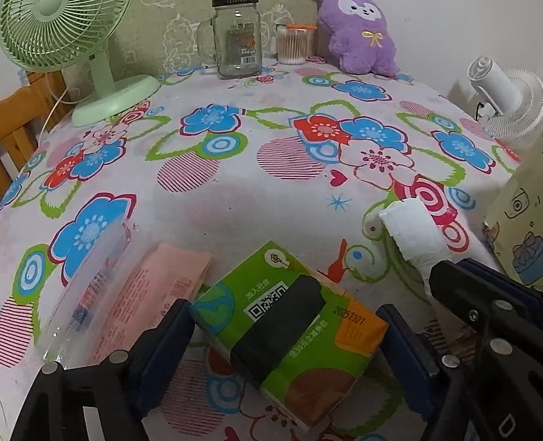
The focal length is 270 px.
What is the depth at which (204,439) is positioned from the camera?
0.085 metres

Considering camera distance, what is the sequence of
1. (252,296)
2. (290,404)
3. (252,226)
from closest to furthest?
(290,404) → (252,296) → (252,226)

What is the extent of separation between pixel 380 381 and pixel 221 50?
443 millimetres

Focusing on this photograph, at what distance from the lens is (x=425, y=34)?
1.575ft

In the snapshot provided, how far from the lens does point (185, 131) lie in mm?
265

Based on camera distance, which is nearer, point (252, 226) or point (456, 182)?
point (252, 226)

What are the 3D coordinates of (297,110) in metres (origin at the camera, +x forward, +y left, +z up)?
(0.288, -0.028, 0.127)

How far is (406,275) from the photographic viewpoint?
0.139m

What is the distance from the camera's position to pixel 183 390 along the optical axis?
0.102 meters

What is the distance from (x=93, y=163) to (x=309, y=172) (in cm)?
23.0

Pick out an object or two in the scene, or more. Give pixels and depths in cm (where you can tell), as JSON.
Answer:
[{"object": "clear plastic wrapper", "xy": [86, 289]}, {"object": "green tissue pack", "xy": [293, 333], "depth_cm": 9.9}, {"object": "purple plush toy", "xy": [356, 30], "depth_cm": 36.8}, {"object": "green fan", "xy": [64, 17]}, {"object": "table", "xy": [237, 199], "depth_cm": 18.7}, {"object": "pink pack", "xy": [151, 285], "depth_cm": 13.2}]

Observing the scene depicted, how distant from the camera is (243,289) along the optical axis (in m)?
0.113

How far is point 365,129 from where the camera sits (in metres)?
0.256

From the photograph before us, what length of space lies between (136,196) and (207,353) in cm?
14.1

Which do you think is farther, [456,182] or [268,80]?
[268,80]

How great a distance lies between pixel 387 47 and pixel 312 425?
0.541 m

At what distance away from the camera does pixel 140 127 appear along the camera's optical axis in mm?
288

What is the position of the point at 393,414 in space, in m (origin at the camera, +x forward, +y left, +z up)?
(0.088, -0.055, -0.088)
